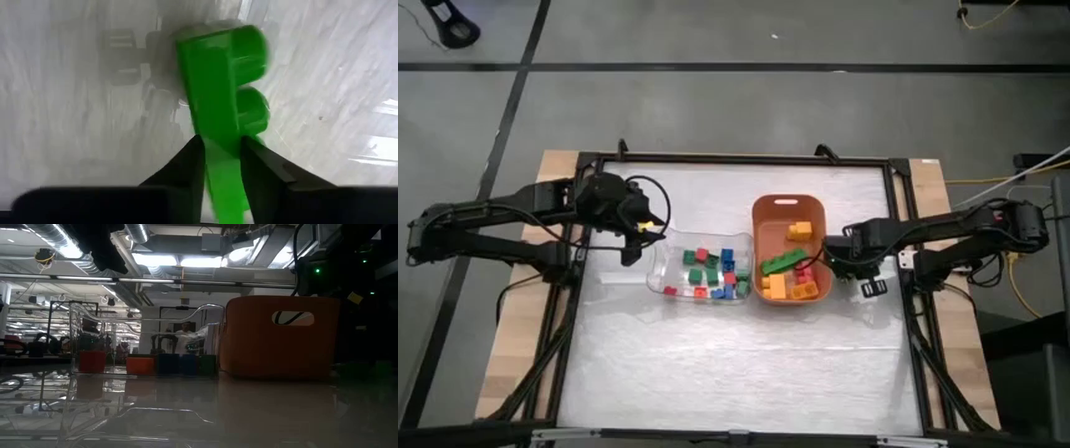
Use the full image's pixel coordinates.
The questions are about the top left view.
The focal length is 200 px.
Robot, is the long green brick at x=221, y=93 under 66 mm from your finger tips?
yep
